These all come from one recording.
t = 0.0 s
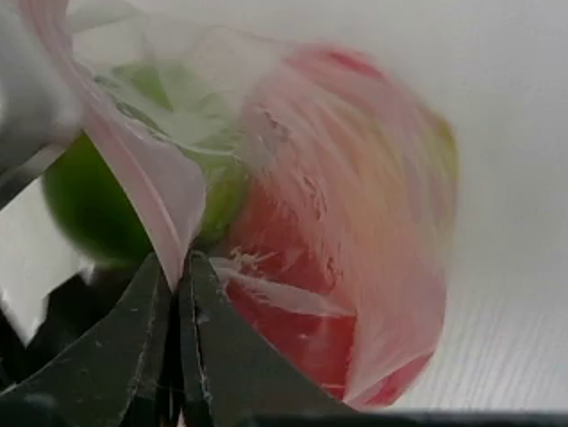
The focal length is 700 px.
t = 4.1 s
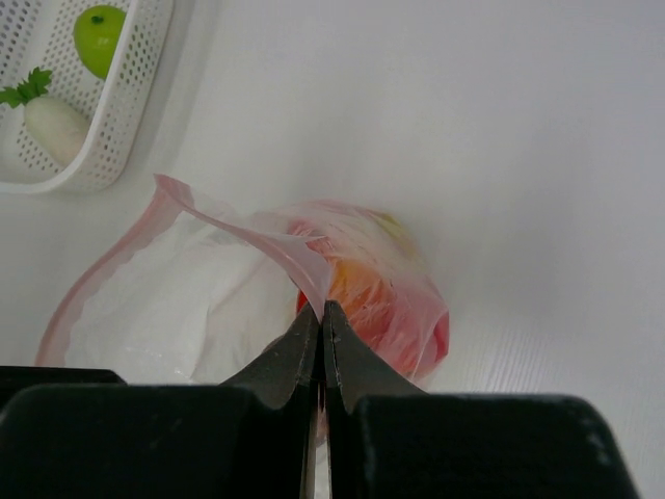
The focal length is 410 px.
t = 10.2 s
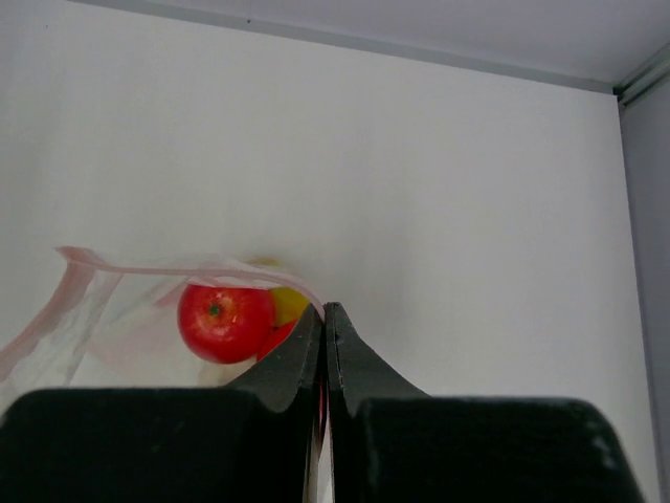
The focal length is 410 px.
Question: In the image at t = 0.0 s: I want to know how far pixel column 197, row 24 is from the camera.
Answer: It's roughly 43.7 cm from the lens.

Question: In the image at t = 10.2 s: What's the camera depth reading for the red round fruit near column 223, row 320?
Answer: Approximately 32.8 cm.

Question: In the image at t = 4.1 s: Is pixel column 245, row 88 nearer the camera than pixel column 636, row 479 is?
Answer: No

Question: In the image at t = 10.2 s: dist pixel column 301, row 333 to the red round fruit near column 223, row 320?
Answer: Roughly 23.3 cm.

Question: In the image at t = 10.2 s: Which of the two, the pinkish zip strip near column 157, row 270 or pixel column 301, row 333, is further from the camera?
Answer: The more distant is the pinkish zip strip near column 157, row 270.

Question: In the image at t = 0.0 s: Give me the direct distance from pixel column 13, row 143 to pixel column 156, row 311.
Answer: Around 3.3 cm, point to point.

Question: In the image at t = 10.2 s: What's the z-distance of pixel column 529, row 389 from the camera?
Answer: 46.4 cm.

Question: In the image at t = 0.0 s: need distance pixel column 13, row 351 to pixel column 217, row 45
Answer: They're about 27.5 cm apart.

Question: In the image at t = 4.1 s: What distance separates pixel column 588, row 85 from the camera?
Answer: The camera is 41.1 cm from pixel column 588, row 85.

